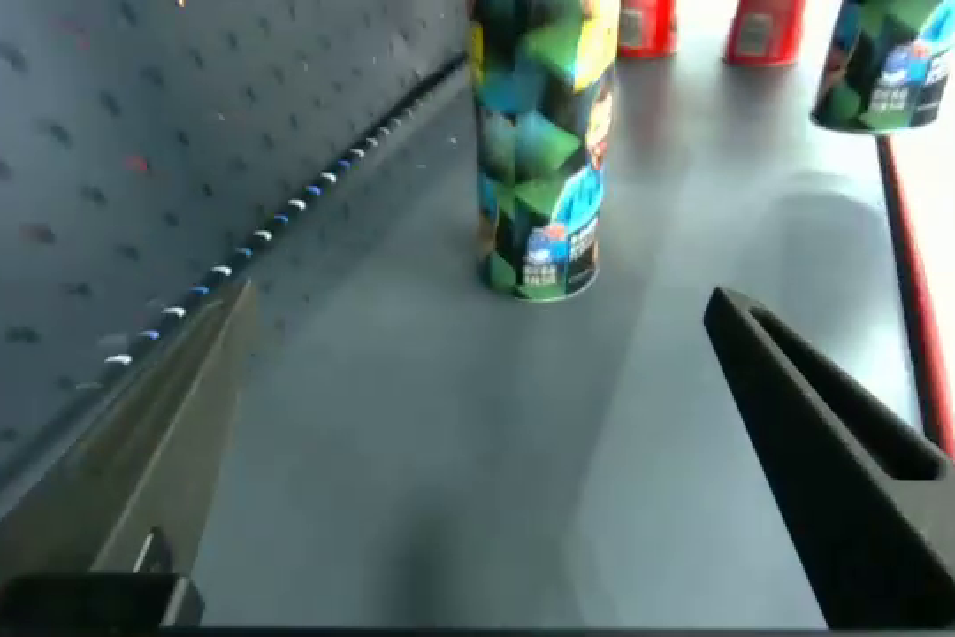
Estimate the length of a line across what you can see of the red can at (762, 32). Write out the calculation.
Physical size ≈ 5.9 cm
Endpoints: (731, 32), (802, 32)
Size in pixels = 802 - 731 = 71 px
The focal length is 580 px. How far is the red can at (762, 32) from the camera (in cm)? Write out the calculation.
Distance from the camera = focal length × physical size / size in pixels = 580 × 5.9 / 71 = 48.2 cm
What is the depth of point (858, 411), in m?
0.090
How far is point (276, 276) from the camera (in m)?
0.310
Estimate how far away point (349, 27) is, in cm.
34.8
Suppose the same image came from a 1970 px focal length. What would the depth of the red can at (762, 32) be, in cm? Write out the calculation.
Distance from the camera = focal length × physical size / size in pixels = 1970 × 5.9 / 71 = 163.7 cm
